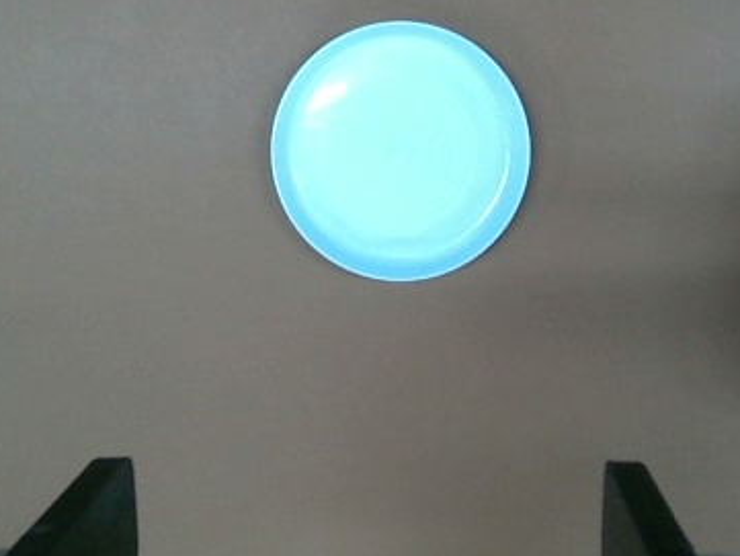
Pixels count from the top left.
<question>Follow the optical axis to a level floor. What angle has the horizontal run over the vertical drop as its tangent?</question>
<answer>~12°</answer>
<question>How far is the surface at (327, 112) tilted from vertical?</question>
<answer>~82°</answer>
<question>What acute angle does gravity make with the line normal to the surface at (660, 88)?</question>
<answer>~0°</answer>
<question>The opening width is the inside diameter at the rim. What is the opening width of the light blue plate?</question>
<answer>~6.8in</answer>
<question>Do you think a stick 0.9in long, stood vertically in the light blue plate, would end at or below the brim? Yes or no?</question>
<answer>No</answer>
